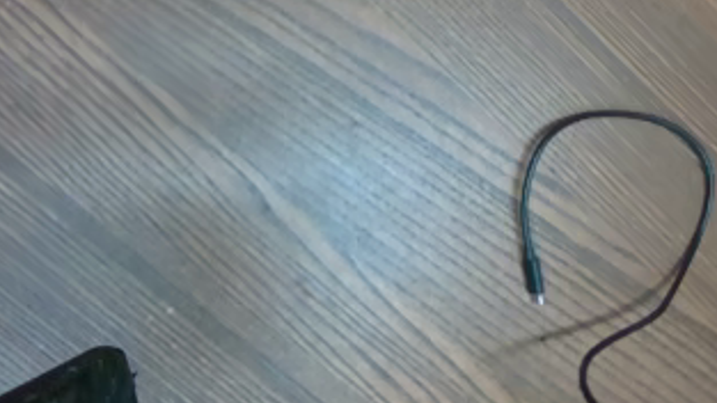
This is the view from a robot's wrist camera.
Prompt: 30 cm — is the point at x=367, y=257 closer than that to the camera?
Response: no

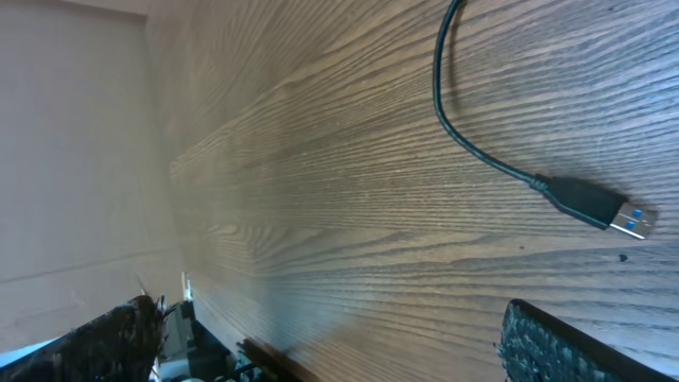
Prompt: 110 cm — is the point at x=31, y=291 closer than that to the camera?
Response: yes

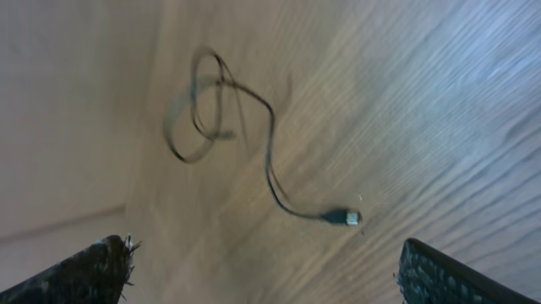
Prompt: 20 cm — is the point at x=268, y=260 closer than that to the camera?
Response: no

